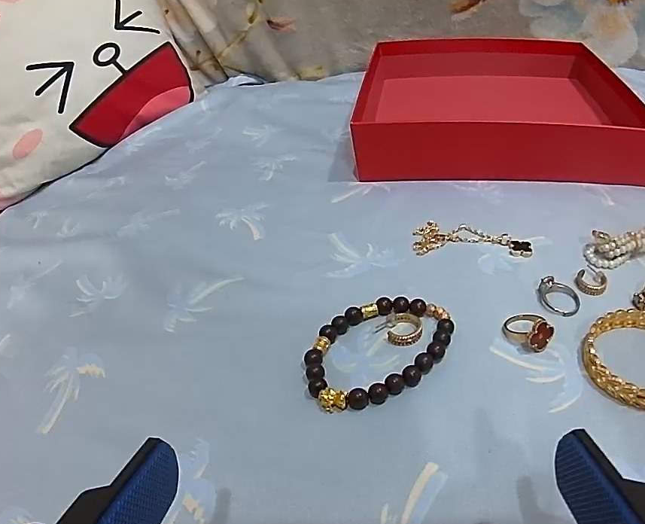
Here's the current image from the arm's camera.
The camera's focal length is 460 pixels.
Compared with the cat-face cushion near <61, 84>, is the red box near <509, 156> closer to the camera?
A. No
B. Yes
B
Report the depth value at the gold open cuff near <643, 356>.
A. 57.6 cm
B. 16.8 cm
C. 25.3 cm
D. 38.2 cm
B
Who's closer to the camera, the red clover near <530, 330> or the dark clover charm near <476, 242>?
A. the red clover
B. the dark clover charm
A
Which sits in front relative to the camera, the spot at pixel <306, 352> or the spot at pixel <314, 22>?
A. the spot at pixel <314, 22>
B. the spot at pixel <306, 352>
B
What's the depth to the spot at pixel <388, 383>?
A. 17.7 cm
B. 10.6 cm
A
What's the difference between how far the spot at pixel <296, 275> is and how far the spot at pixel <228, 427> is from the camera?
A. 8.1 cm
B. 26.2 cm
C. 14.5 cm
A
